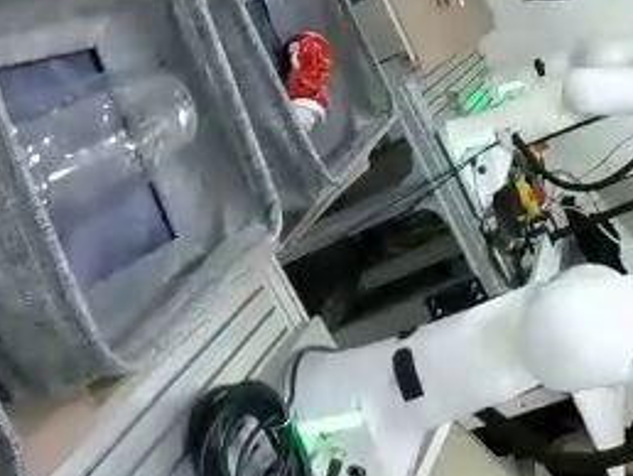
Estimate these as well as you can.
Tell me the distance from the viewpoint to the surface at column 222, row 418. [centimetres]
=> I'd estimate 86.1 centimetres.
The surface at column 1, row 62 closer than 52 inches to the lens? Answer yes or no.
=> Yes
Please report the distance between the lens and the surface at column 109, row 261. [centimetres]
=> Estimated at 59.7 centimetres.
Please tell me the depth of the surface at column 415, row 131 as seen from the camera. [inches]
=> Around 75.6 inches.
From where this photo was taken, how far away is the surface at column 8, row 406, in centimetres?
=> 48.9 centimetres from the camera.
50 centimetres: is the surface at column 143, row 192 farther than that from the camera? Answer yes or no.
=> Yes
